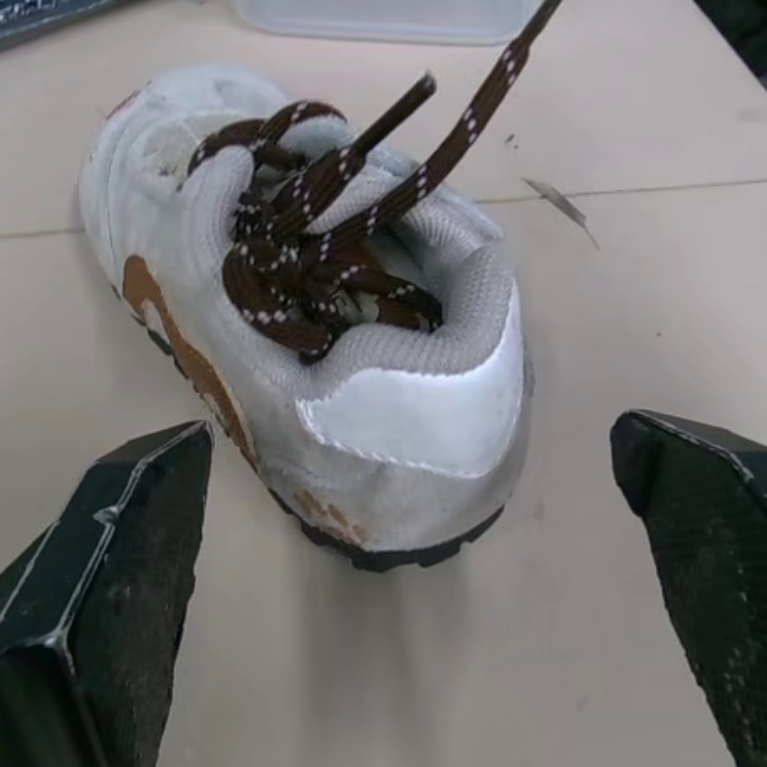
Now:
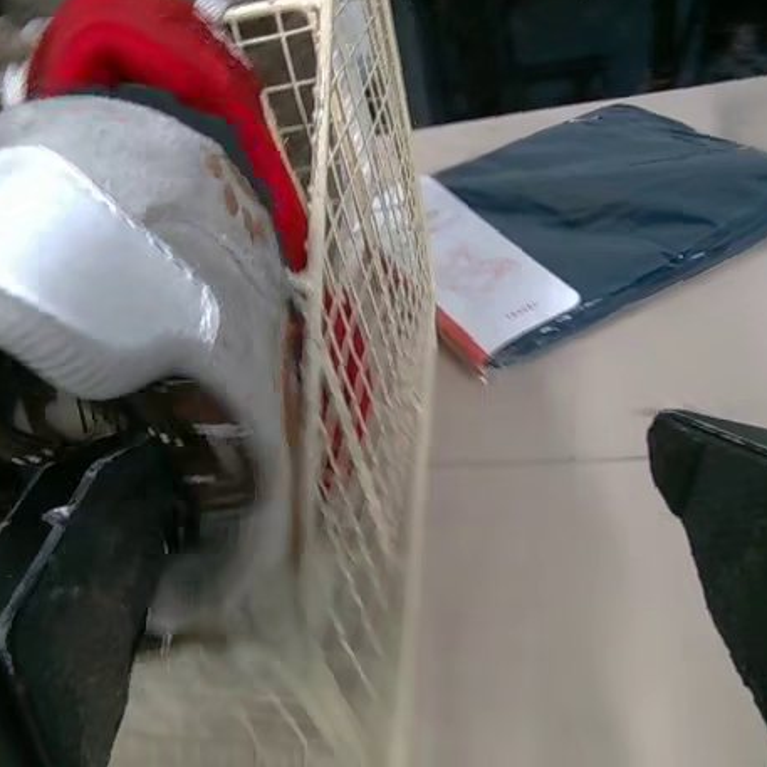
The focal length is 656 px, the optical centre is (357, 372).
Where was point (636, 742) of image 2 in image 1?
out of view
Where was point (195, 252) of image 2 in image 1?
moved
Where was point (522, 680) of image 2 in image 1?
out of view
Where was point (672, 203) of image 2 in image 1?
out of view
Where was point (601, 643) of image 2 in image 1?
out of view
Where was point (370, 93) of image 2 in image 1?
out of view
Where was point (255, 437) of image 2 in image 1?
moved
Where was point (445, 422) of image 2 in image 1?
out of view
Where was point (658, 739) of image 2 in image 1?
out of view
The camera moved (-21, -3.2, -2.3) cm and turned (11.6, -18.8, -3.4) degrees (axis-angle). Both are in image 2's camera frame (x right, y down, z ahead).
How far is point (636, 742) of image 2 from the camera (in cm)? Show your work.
In image 1: out of view, so can't triangulate
Depth by eye ~ 18.9 cm
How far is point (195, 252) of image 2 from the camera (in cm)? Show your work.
In image 1: it moved, so can't triangulate
Depth by eye ~ 8.4 cm
